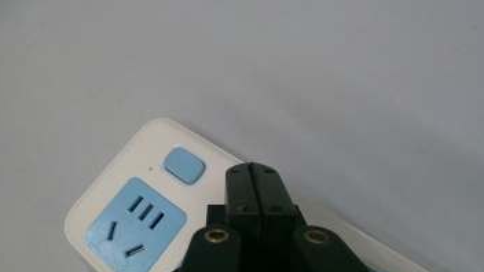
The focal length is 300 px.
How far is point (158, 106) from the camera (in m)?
0.183
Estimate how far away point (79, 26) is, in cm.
23.2
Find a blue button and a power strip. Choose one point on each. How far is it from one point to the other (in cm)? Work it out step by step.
Blue button: at (183, 164), depth: about 12.9 cm
Power strip: at (136, 216), depth: about 12.4 cm
Offset in the image plane: about 2.9 cm
Depth offset = 12.9 - 12.4 = 0.5 cm
Straight-line distance = sqrt(offset in the image plane^2 + depth offset^2) = sqrt(2.9^2 + 0.5^2) = 2.9 cm
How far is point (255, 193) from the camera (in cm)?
8.4
